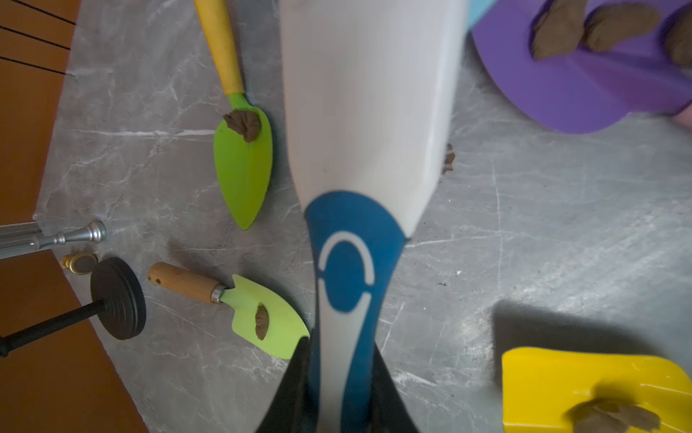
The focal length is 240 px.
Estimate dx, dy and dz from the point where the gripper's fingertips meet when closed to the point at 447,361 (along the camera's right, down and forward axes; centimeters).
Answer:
(8.1, 5.3, 8.4)

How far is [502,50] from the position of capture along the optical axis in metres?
0.133

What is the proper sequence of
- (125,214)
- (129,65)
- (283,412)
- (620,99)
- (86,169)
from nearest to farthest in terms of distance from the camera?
(283,412), (620,99), (129,65), (125,214), (86,169)

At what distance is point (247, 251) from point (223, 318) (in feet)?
0.297

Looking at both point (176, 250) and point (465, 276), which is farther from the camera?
point (176, 250)

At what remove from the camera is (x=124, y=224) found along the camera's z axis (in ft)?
1.097

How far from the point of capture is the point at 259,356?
261 millimetres

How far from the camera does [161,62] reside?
25.9 cm

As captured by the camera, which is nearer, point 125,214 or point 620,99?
point 620,99

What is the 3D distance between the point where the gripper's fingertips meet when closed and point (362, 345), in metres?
0.042

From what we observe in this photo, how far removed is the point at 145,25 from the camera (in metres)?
0.261

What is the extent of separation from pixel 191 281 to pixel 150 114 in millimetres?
186

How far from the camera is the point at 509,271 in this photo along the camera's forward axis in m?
0.154

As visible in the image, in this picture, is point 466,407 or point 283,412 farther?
point 466,407

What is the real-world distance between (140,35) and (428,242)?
360 mm

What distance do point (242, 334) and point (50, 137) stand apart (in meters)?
0.455

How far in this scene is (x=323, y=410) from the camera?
6.6 cm

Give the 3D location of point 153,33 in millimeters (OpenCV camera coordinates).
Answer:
(-197, -179, 258)

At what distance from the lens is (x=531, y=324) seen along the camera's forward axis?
0.504 ft

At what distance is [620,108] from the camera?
0.398 ft

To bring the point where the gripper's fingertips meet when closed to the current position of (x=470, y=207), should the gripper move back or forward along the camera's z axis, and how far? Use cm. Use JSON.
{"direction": "forward", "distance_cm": 6.2}

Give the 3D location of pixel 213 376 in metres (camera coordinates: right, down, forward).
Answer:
(-0.154, 0.189, 0.299)

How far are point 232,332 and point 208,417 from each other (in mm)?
142

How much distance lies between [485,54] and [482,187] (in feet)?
0.231

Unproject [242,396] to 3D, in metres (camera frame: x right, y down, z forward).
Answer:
(-0.112, 0.200, 0.282)

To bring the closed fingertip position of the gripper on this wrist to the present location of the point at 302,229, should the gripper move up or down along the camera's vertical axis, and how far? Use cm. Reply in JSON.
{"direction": "up", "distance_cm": 3.7}

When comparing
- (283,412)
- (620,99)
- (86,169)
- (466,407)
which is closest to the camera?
(283,412)
